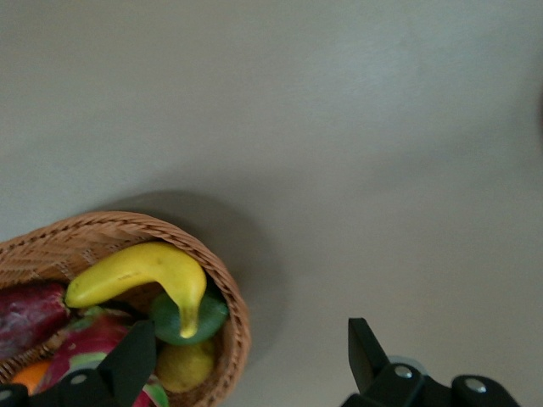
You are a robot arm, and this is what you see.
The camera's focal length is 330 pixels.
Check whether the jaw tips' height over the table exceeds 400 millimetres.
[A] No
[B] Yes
A

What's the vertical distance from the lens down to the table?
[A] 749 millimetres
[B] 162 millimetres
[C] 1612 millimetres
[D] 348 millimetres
D

